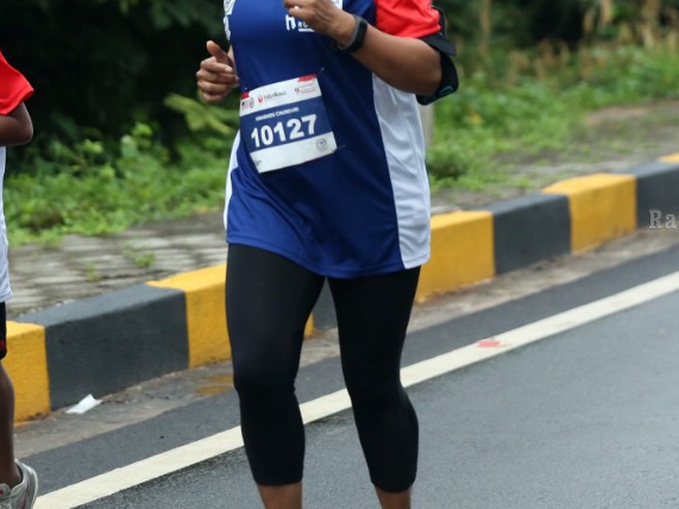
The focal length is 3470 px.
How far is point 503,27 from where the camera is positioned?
3368cm

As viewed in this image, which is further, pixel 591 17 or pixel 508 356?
pixel 591 17

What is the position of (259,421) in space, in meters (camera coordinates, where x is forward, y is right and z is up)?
(6.74, -0.15, -0.32)

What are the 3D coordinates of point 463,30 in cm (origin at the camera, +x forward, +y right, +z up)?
(3088, 110, 199)

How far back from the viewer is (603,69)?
29.0 metres

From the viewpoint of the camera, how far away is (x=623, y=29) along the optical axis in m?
30.3

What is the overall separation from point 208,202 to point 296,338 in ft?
35.5

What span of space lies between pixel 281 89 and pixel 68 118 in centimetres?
1972

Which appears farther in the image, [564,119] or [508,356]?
[564,119]

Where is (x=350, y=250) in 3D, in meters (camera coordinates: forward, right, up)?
(6.74, 0.02, 0.01)

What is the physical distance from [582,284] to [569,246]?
1693mm

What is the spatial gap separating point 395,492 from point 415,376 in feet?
13.9

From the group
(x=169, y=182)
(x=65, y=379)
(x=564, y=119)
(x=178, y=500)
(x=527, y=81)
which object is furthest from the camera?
(x=527, y=81)

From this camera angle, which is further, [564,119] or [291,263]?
[564,119]

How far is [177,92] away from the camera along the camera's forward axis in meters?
27.3

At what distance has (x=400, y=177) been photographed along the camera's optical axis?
22.4 ft

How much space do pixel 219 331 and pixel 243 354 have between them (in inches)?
221

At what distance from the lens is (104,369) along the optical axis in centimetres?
1124

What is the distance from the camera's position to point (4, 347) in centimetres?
803

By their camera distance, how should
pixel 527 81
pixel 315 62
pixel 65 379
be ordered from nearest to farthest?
1. pixel 315 62
2. pixel 65 379
3. pixel 527 81

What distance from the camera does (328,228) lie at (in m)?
6.74

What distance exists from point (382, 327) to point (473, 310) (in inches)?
272

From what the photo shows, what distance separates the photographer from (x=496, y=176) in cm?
1844
